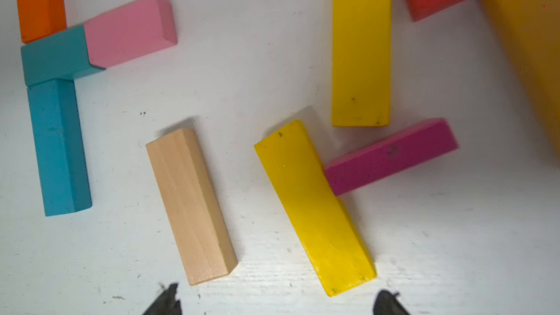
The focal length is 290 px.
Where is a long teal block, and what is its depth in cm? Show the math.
Pixel: (53, 101)
Opposite edges: (36, 150), (82, 143)
Size in the image = √((82 - 36)² + (150 - 143)²) = 47 px
Real size ≈ 3.2 cm
Depth = focal length × real size / size in the image = 290 × 3.2 / 47 = 19.7 cm
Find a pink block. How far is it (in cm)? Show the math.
Pixel: (426, 141)
Opposite edges: (383, 139), (397, 172)
Size in the image = √((397 - 383)² + (172 - 139)²) = 36 px
Real size ≈ 1.6 cm
Depth = focal length × real size / size in the image = 290 × 1.6 / 36 = 12.9 cm
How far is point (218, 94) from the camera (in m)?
0.191
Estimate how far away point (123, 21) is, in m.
0.190
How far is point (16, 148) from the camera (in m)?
0.233
